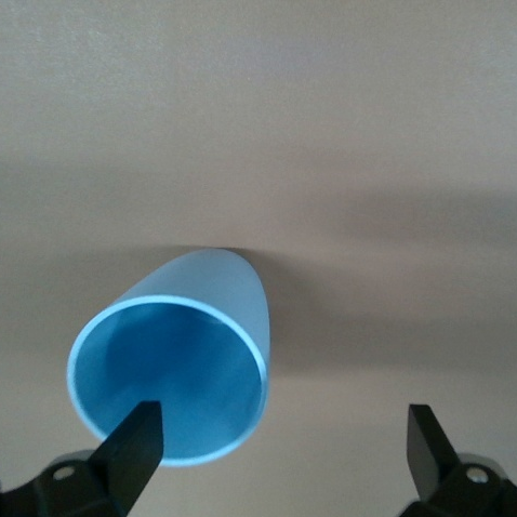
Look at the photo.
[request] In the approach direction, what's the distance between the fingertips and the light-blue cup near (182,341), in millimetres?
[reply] around 86 mm
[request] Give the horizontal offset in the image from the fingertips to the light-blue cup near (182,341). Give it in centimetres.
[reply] 6.8 cm to the left
